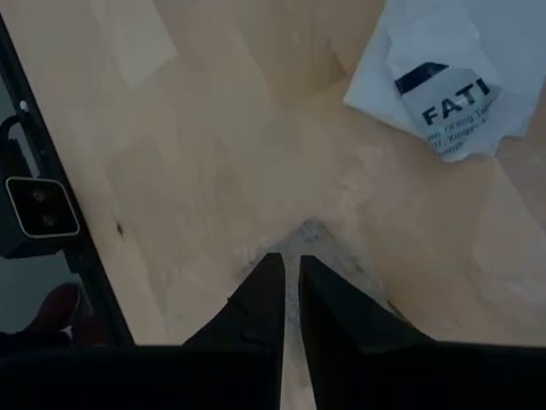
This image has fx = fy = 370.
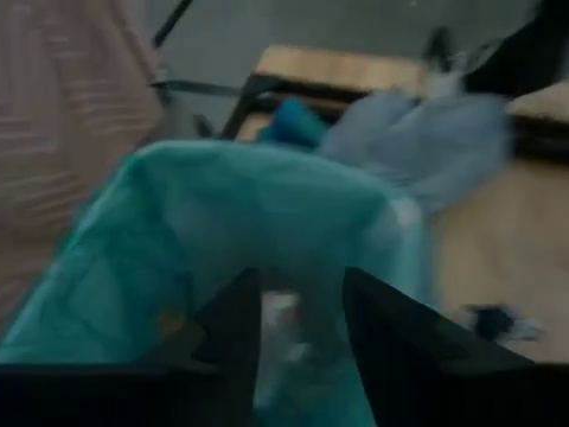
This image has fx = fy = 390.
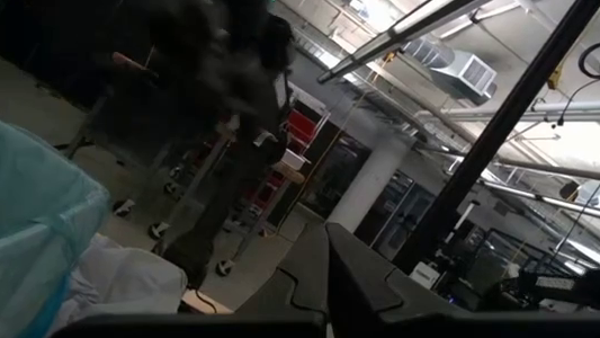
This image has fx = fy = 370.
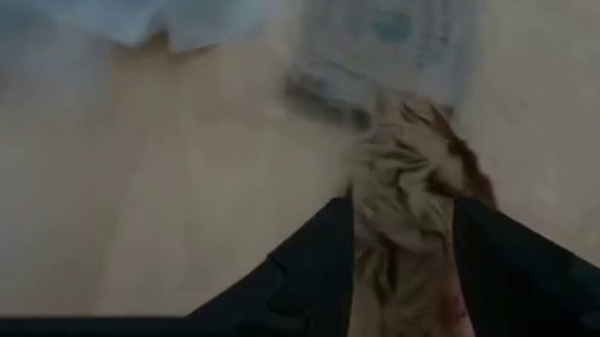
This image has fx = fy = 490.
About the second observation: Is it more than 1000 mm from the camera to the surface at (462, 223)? No.
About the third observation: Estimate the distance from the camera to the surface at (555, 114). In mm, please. Somewhere near 3640 mm.
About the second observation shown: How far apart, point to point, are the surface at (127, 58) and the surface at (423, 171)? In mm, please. approx 1088 mm
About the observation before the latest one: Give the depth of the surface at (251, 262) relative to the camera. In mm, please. I'd say 3528 mm.
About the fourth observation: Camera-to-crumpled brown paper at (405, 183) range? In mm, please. It's roughly 132 mm from the lens.
